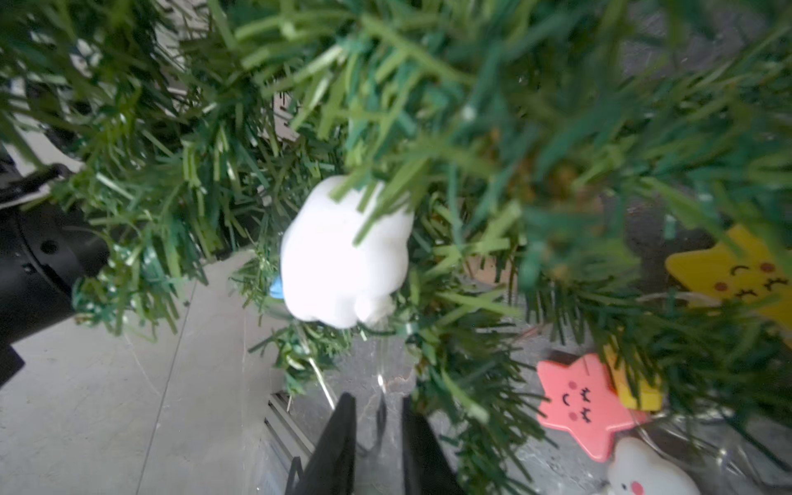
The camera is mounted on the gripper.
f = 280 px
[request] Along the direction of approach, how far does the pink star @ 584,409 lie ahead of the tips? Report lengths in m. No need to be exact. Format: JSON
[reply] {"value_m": 0.06}
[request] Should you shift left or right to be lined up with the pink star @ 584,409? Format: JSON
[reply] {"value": "right"}
